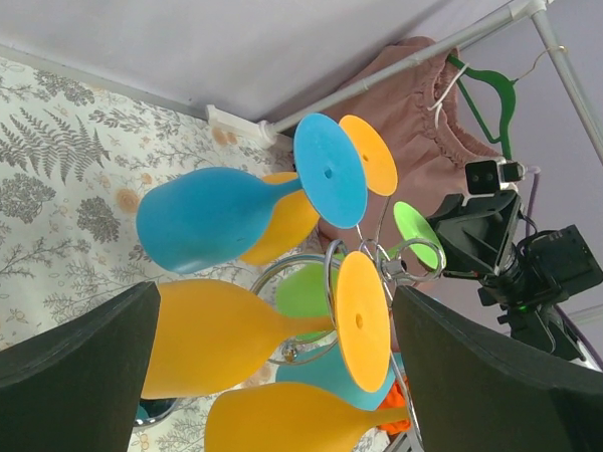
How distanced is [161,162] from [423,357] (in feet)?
2.013

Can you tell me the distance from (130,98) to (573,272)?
636 mm

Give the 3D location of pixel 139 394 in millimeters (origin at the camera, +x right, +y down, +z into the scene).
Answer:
(-49, 51, 126)

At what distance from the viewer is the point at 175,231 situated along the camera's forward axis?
323 millimetres

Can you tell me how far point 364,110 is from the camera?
2.853ft

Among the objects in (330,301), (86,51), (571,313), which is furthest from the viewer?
(571,313)

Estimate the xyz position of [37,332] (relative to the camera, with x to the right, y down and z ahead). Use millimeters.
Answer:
(-263, 106, 413)

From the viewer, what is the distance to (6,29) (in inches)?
19.77

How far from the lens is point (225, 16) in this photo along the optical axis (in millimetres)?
622

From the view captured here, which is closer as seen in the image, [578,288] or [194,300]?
[194,300]

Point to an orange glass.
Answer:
[226,331]

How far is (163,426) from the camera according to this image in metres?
0.488

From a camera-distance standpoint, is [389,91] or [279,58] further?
[389,91]

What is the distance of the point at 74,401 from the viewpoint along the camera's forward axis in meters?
0.086

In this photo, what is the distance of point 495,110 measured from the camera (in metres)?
0.734

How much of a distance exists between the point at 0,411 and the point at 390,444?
0.971 m

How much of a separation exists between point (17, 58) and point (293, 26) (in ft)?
1.311

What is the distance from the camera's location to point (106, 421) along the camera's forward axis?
0.332 feet
